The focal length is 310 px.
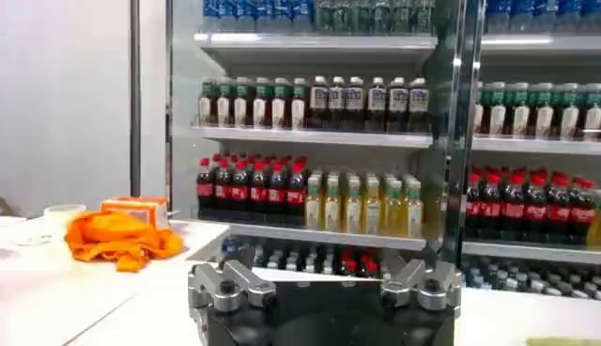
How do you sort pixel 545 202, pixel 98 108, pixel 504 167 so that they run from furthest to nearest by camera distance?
1. pixel 98 108
2. pixel 504 167
3. pixel 545 202

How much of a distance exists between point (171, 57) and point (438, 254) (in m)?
1.12

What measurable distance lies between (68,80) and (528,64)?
2411 millimetres

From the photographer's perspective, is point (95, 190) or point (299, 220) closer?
point (299, 220)

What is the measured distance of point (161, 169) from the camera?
1815 mm

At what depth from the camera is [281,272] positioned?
617mm

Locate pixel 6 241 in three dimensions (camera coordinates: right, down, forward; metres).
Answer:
(-0.680, 0.148, 0.711)

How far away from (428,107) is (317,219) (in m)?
0.57

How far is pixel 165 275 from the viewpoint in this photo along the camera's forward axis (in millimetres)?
577

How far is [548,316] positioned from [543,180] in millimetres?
721

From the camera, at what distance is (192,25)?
115.2 centimetres

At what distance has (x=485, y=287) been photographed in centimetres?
106.5

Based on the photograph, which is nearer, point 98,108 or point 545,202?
point 545,202

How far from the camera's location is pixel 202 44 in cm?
115.0

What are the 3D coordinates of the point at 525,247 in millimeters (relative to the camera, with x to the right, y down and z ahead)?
(742, 234, 1017)

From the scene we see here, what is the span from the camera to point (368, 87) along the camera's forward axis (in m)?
1.13

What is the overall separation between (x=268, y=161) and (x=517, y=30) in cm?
99.1

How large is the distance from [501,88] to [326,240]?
80.8cm

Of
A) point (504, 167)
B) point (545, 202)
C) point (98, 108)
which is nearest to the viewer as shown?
point (545, 202)

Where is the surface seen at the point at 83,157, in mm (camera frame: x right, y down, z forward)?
(-1342, -119, 1890)

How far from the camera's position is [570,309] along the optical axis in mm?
519

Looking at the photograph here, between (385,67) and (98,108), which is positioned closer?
(385,67)

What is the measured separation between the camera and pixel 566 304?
0.54 metres
